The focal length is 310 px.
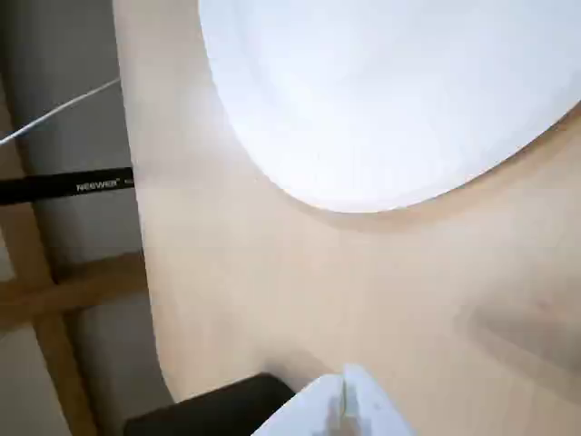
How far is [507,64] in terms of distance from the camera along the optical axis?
0.271 ft

